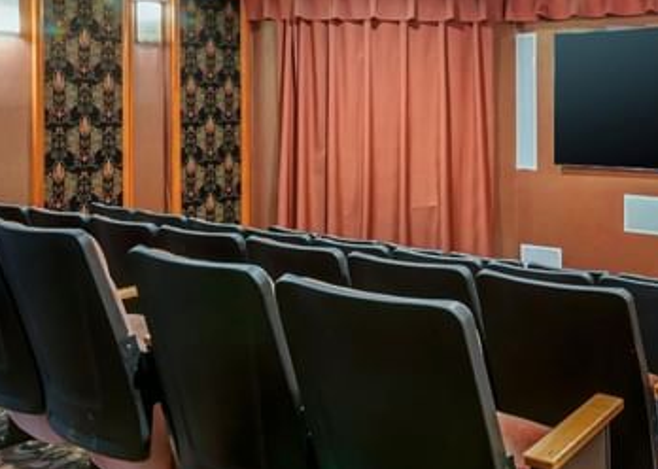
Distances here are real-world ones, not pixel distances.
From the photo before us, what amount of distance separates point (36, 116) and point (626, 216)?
3.95m

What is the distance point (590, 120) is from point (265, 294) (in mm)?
4489

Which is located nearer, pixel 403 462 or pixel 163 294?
pixel 403 462

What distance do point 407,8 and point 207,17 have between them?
1.46 meters

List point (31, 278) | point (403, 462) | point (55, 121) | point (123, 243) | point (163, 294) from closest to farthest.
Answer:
point (403, 462) < point (163, 294) < point (31, 278) < point (123, 243) < point (55, 121)

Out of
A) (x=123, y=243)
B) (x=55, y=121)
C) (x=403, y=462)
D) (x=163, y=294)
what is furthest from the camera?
(x=55, y=121)

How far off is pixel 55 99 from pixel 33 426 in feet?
10.2

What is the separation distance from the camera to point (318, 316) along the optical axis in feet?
5.18

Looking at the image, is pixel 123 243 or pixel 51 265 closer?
pixel 51 265

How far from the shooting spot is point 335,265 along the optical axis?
263 cm

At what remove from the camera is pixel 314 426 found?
1720 millimetres

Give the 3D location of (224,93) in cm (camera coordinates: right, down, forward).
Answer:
(-76, -104, 607)

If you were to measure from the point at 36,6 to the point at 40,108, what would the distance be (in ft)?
2.05

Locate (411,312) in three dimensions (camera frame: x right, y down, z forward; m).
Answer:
(0.15, 0.14, 1.41)

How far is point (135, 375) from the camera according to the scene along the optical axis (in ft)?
7.16

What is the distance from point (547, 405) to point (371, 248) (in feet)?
4.16

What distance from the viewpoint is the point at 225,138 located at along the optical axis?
6109 millimetres

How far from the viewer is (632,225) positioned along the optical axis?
549cm

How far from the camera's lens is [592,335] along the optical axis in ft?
6.77

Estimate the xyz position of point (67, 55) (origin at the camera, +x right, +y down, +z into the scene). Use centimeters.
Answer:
(-165, -115, 538)

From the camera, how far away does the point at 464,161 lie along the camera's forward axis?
6.19 metres

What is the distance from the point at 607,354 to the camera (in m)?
2.06
